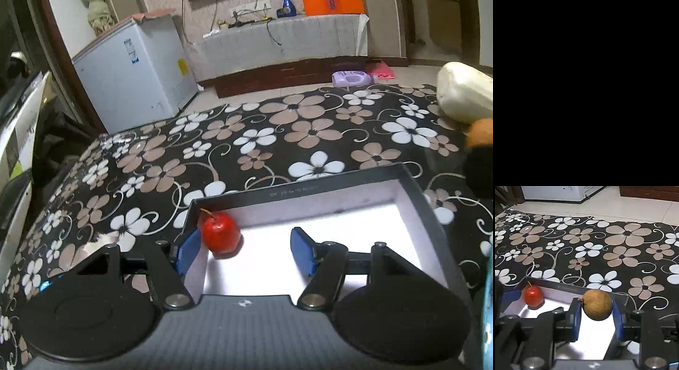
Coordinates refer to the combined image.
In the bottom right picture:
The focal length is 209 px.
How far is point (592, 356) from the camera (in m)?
0.233
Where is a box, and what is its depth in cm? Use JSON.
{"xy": [563, 289], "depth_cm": 30.1}
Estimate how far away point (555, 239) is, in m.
0.498
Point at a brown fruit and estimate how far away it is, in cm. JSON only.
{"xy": [596, 304], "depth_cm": 13.1}
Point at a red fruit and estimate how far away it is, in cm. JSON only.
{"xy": [533, 296], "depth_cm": 30.9}
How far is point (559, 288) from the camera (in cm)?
30.4
